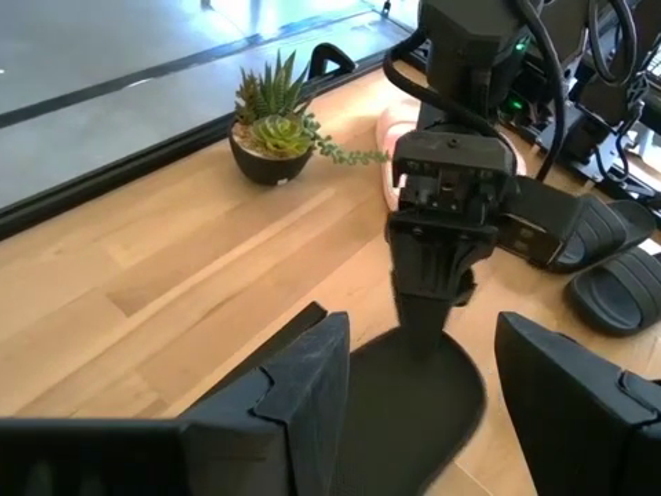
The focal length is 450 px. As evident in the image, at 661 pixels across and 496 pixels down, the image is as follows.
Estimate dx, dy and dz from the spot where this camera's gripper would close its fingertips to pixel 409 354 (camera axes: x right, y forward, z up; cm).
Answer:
(2.7, 15.4, -4.3)

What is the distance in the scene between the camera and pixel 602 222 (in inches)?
22.81

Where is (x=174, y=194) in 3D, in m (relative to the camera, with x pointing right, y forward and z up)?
(-0.182, 0.541, 0.062)

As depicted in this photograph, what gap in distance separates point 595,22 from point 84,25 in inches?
101.26

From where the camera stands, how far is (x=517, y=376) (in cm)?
8.4

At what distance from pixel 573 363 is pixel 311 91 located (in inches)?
27.53

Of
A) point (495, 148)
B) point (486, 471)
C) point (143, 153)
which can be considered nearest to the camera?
point (495, 148)

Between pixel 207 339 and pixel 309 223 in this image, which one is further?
pixel 309 223

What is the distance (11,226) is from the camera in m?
0.468

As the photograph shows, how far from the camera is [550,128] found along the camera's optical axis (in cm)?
76.8

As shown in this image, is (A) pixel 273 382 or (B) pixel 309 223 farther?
(B) pixel 309 223

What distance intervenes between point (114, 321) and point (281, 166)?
0.242 meters

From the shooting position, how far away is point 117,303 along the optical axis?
444mm

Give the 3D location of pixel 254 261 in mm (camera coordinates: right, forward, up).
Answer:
(-83, 504, -15)

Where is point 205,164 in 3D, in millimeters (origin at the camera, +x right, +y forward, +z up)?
(-156, 582, 105)

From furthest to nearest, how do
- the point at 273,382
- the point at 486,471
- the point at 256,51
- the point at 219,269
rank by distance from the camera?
the point at 256,51 > the point at 219,269 > the point at 486,471 > the point at 273,382

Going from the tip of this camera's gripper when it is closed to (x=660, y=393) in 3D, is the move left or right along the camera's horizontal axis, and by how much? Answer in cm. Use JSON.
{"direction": "right", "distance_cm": 2.9}

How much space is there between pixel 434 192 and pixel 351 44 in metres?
2.691

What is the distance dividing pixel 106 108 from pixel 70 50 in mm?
435

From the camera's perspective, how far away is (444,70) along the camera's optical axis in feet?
0.880

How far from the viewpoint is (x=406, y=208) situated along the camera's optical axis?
24.5cm

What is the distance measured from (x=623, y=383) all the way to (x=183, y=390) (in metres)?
0.398

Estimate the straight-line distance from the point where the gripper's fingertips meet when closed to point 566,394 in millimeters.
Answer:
45

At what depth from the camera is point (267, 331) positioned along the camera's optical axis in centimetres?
45.5

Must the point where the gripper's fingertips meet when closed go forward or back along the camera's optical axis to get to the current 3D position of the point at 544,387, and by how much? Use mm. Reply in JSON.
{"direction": "back", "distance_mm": 35}

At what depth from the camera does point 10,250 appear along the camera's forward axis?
46.0 cm

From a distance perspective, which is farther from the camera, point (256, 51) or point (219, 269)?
point (256, 51)
